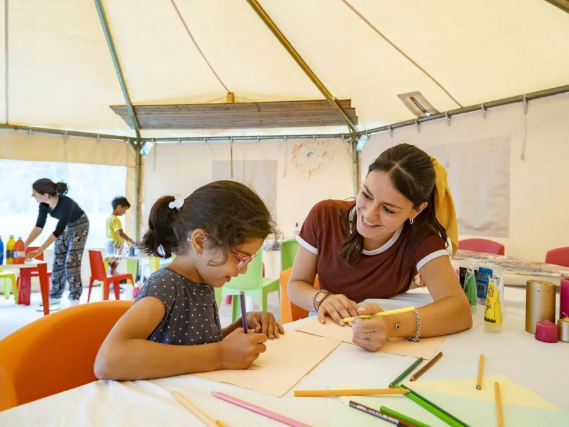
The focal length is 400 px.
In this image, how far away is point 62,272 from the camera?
395 centimetres

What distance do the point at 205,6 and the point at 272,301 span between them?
3.04 m

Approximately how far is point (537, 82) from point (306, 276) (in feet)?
8.28

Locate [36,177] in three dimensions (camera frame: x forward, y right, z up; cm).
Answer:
(485, -299, 43)

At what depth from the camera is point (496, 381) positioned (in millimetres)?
748

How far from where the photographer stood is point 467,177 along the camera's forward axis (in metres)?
3.50

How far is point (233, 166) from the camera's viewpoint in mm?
5097

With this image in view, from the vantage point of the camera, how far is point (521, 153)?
3.05m

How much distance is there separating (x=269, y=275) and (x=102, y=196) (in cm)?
241

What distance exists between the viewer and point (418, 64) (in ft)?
10.7

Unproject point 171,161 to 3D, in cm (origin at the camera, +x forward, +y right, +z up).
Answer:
(514, -145, 67)

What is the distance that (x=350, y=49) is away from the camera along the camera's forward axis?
3451 mm

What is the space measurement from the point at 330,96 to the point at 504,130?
1.77 meters

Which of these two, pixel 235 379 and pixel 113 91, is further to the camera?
pixel 113 91

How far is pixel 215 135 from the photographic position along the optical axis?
200 inches

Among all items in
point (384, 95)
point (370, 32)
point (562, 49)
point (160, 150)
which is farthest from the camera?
point (160, 150)

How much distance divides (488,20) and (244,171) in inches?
127

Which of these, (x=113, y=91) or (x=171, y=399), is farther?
(x=113, y=91)

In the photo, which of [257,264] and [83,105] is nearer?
[257,264]

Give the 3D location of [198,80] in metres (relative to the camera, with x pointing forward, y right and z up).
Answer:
(4.22, -0.92, 1.41)

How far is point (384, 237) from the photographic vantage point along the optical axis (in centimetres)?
140

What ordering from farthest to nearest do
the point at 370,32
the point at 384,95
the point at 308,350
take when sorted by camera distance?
1. the point at 384,95
2. the point at 370,32
3. the point at 308,350

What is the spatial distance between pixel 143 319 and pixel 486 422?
631mm
